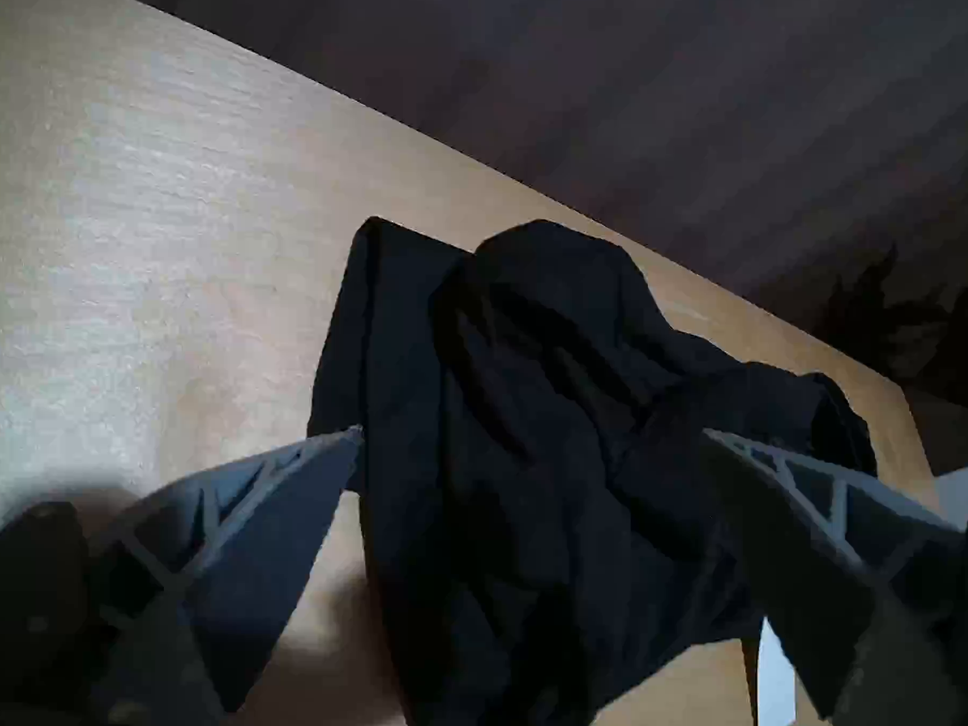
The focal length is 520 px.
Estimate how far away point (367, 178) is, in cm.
25.0
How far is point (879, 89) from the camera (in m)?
0.911
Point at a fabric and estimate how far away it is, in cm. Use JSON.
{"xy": [547, 552], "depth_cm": 17.6}
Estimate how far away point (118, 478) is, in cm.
13.3
